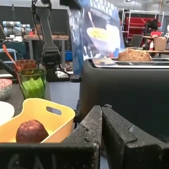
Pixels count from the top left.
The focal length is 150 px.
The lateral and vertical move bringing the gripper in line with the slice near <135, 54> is 105 mm right and 1 mm up.
